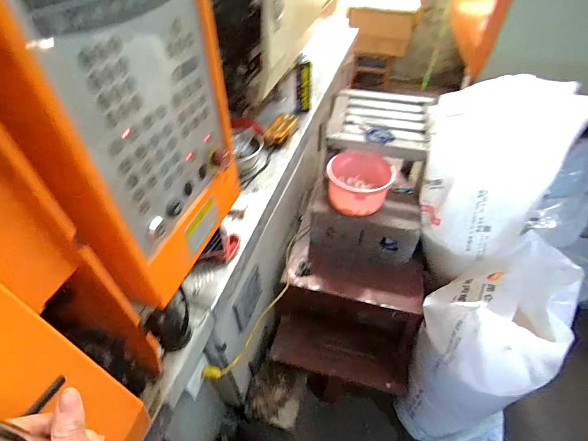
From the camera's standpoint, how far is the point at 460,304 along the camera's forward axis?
0.79 meters

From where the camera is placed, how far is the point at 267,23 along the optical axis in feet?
2.91

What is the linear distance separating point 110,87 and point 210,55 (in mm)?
192

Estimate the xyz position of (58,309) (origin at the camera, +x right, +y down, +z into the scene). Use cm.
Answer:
(-35.1, 13.2, 47.4)

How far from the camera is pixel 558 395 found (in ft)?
3.83

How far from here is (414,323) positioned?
39.41 inches

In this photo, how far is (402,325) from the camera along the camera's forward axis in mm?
1041

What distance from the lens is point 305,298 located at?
122.4cm

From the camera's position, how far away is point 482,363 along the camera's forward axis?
824mm

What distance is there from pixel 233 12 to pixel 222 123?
2.130 ft

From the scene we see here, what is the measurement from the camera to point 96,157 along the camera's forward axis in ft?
1.06

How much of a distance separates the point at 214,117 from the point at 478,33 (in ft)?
4.39

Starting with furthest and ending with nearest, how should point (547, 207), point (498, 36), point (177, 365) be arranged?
point (547, 207)
point (498, 36)
point (177, 365)

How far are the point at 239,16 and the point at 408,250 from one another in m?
0.93

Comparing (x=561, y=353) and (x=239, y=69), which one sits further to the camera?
(x=239, y=69)

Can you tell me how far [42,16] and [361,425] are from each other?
1.45m

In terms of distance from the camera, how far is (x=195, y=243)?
53.7cm

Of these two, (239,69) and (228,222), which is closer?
(228,222)

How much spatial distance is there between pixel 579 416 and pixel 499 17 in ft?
5.00

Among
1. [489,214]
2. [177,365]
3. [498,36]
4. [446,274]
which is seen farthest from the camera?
[498,36]

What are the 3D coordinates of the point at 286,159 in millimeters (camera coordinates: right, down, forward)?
(-23, -197, 1022)

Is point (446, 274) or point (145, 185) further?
point (446, 274)

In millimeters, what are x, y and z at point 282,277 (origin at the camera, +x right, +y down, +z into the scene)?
(-41, 201, 1115)
